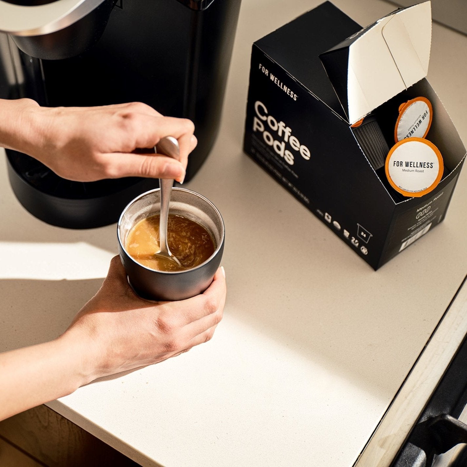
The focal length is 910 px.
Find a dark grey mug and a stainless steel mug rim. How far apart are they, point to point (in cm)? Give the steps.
Dark grey mug: at (175, 278), depth ≈ 69.5 cm
Stainless steel mug rim: at (176, 189), depth ≈ 72.6 cm
Offset in the image plane ≈ 7.0 cm
Depth offset = 72.6 - 69.5 = 3.1 cm
Straight-line distance = √(offset in the image plane² + depth offset²) = √(7.0² + 3.1²) = 7.7 cm
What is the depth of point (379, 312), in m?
0.812
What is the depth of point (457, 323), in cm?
80.4
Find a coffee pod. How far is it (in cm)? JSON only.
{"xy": [414, 166], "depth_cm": 78.2}
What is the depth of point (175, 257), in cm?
73.0
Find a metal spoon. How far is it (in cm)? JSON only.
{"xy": [165, 197], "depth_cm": 69.8}
